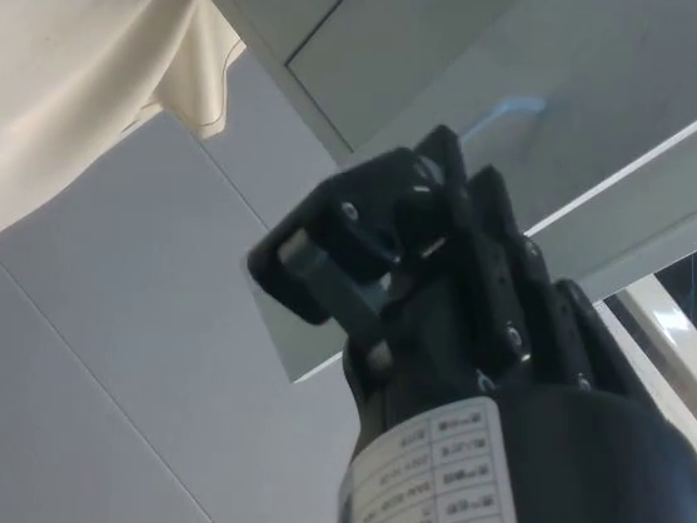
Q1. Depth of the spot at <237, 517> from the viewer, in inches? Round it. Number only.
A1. 53

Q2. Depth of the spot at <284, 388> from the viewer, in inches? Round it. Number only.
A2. 53

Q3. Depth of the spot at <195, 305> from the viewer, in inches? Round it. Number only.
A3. 53

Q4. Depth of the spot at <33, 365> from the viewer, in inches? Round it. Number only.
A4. 52

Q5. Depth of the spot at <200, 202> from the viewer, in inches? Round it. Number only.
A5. 54

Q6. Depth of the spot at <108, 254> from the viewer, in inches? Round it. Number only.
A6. 53

